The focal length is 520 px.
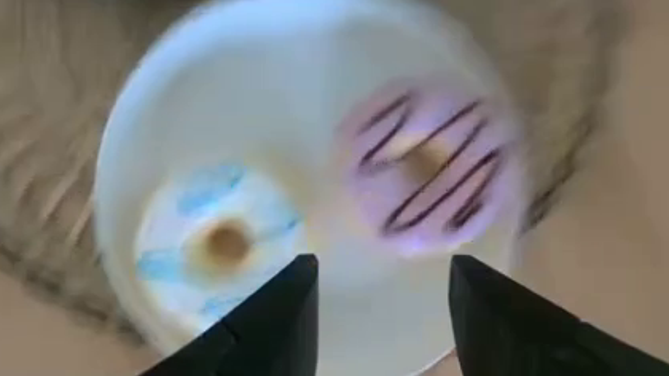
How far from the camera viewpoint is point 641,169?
0.907 ft

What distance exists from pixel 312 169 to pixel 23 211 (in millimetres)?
146

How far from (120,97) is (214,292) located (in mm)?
103

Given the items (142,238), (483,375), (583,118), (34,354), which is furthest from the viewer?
(583,118)

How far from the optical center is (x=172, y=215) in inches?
8.95

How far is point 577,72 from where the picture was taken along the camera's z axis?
279mm

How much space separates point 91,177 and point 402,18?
175 millimetres

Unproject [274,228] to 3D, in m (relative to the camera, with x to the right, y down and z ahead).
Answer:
(-0.026, 0.018, 0.226)

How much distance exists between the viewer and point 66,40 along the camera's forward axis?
0.28 m

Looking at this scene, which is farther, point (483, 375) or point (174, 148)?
point (174, 148)

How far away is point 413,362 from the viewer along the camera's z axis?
231 millimetres

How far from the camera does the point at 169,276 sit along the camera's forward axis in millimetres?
223

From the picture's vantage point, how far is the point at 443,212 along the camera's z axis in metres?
0.23

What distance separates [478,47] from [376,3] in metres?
0.06

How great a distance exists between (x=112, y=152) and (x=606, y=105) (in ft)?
0.84

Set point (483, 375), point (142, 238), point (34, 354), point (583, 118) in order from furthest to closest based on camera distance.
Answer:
point (583, 118), point (34, 354), point (142, 238), point (483, 375)

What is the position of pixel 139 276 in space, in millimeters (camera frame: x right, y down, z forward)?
(-86, 39, 230)

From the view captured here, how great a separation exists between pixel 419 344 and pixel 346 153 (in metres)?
0.09

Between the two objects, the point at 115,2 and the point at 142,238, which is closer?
the point at 142,238

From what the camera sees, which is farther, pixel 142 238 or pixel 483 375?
pixel 142 238

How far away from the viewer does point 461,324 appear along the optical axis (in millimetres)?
105

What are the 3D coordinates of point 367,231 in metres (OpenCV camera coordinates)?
(0.015, 0.019, 0.231)

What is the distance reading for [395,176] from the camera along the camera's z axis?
23.3cm
